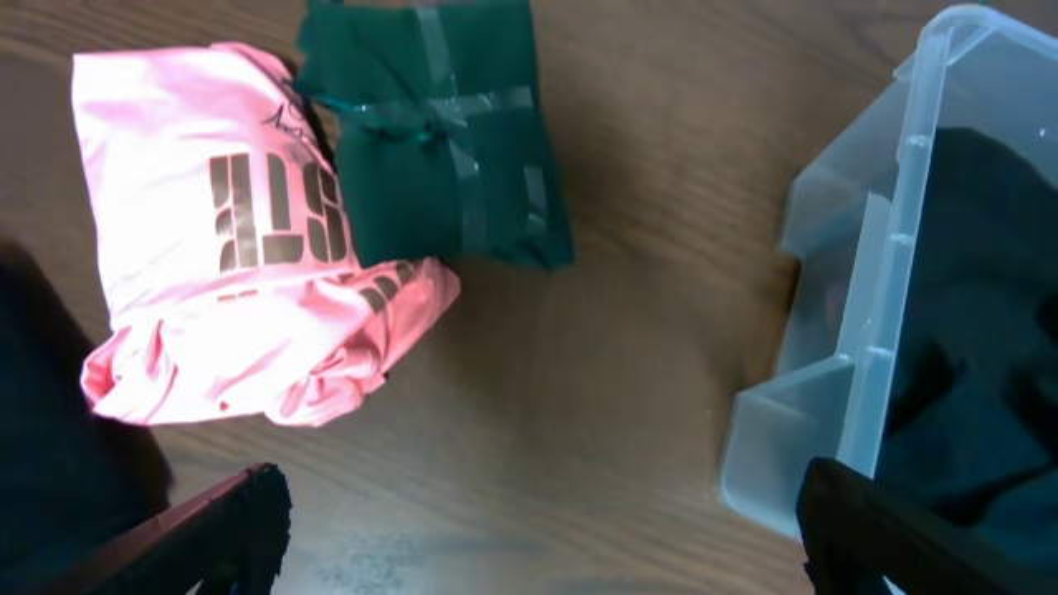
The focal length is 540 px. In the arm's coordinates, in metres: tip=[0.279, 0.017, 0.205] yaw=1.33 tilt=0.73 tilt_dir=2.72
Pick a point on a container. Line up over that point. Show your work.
Container: at (876, 333)
Where the gripper would land: (467, 457)
Offset right in the picture ≈ 0.145 m
Offset up in the picture ≈ 0.050 m
Picture right, in the arm's axes = (cos(yaw), sin(yaw)) = (cos(1.33), sin(1.33)) = (0.238, 0.971)
Picture up, in the arm's axes = (-sin(yaw), cos(yaw)) = (-0.971, 0.238)
Move = offset right * picture right + offset up * picture up = 0.145 * (0.238, 0.971) + 0.050 * (-0.971, 0.238) = (-0.014, 0.153) m
Goal = tip + move = (0.279, 0.017) + (-0.014, 0.153) = (0.265, 0.170) m
Length of the move = sqrt((-0.014)^2 + 0.153^2) = 0.154 m
Lined up before moving (within 0.02 m)? 0.154 >= 0.02, so no
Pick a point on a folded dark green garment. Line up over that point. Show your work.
Folded dark green garment: at (438, 134)
Where the gripper would land: (467, 457)
Offset right in the picture ≈ -0.026 m
Offset up in the picture ≈ 0.170 m
Picture right, in the arm's axes = (cos(yaw), sin(yaw)) = (cos(1.33), sin(1.33)) = (0.238, 0.971)
Picture up, in the arm's axes = (-sin(yaw), cos(yaw)) = (-0.971, 0.238)
Move = offset right * picture right + offset up * picture up = -0.026 * (0.238, 0.971) + 0.170 * (-0.971, 0.238) = (-0.171, 0.015) m
Goal = tip + move = (0.279, 0.017) + (-0.171, 0.015) = (0.108, 0.032) m
Length of the move = sqrt((-0.171)^2 + 0.015^2) = 0.172 m
Lined up before moving (within 0.02 m)? 0.172 >= 0.02, so no
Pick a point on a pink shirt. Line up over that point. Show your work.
Pink shirt: at (230, 233)
Where the gripper would land: (467, 457)
Offset right in the picture ≈ -0.125 m
Offset up in the picture ≈ 0.107 m
Picture right, in the arm's axes = (cos(yaw), sin(yaw)) = (cos(1.33), sin(1.33)) = (0.238, 0.971)
Picture up, in the arm's axes = (-sin(yaw), cos(yaw)) = (-0.971, 0.238)
Move = offset right * picture right + offset up * picture up = -0.125 * (0.238, 0.971) + 0.107 * (-0.971, 0.238) = (-0.134, -0.096) m
Goal = tip + move = (0.279, 0.017) + (-0.134, -0.096) = (0.145, -0.079) m
Length of the move = sqrt((-0.134)^2 + (-0.096)^2) = 0.165 m
Lined up before moving (within 0.02 m)? 0.165 >= 0.02, so no
